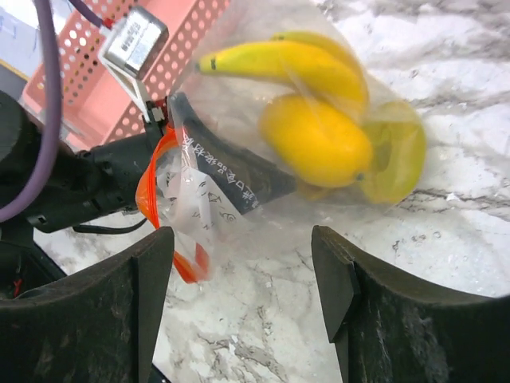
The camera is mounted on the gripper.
(1) distance from fingertips to the extracted lemon located at (328,152)? In mm, please. Leave out the unit.
Solution: 100
